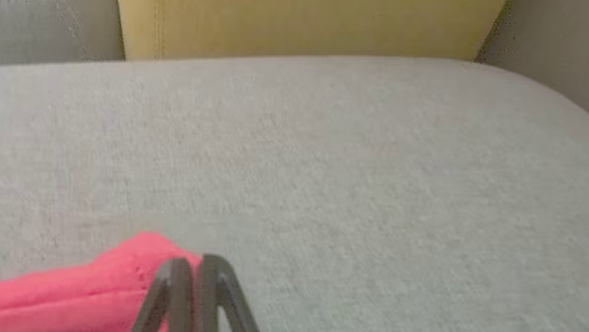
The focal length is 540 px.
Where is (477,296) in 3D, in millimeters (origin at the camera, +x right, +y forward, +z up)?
(71, 225, -52)

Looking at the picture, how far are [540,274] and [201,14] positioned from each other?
0.278 meters

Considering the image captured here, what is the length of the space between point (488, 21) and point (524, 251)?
0.284 metres

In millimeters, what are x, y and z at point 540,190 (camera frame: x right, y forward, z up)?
(116, 287, -13)

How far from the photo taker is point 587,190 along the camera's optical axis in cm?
29.9

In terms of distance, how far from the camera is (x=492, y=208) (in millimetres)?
269

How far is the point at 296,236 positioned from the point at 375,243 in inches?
1.31

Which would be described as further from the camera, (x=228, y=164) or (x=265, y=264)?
(x=228, y=164)

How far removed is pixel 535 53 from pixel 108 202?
388 millimetres

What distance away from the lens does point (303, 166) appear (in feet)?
0.861

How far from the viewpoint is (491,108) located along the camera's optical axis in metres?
0.344

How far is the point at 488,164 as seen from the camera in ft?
0.970

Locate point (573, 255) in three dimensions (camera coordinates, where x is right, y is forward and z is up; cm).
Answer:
(11.9, 25.7, -4.0)

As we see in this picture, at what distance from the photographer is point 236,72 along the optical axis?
0.332 m

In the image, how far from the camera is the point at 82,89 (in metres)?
0.284

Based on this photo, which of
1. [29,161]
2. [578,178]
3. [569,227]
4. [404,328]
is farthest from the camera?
[578,178]

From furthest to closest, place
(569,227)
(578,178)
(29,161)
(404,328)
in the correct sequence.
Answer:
(578,178) > (569,227) > (29,161) > (404,328)

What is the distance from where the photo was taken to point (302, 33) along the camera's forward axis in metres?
0.430

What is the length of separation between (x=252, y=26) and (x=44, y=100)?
188 millimetres

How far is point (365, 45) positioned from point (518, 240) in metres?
0.242

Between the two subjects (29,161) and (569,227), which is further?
(569,227)

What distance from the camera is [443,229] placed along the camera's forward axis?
249 mm
